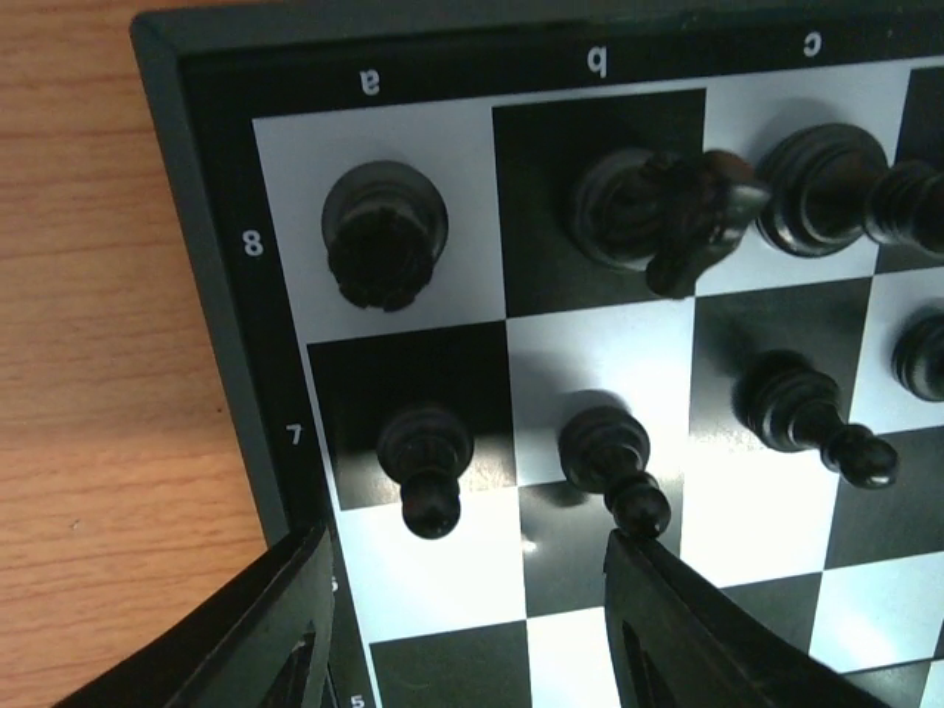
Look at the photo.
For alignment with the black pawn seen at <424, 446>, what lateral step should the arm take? left by 0.3 inches
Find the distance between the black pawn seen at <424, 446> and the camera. 3.5 inches
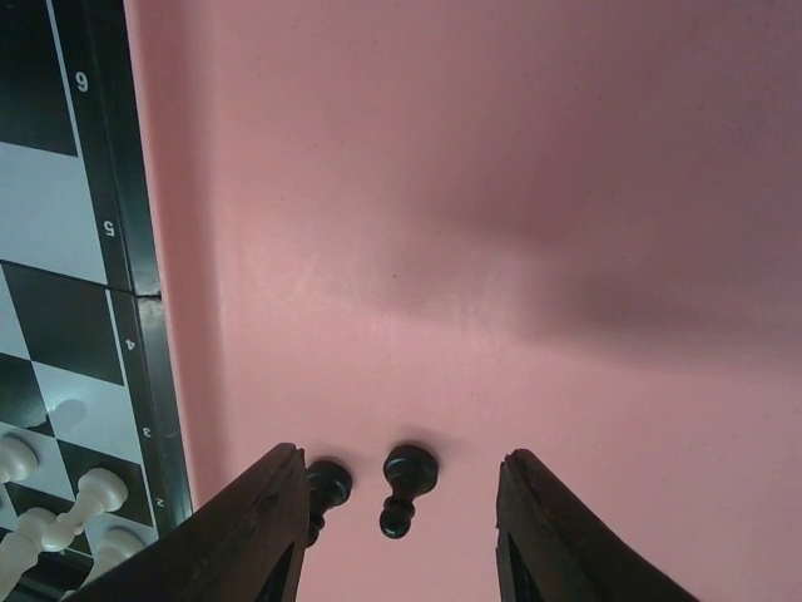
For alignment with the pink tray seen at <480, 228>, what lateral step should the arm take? right by 0.6 inches
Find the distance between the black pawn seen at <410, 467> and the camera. 5.3 inches
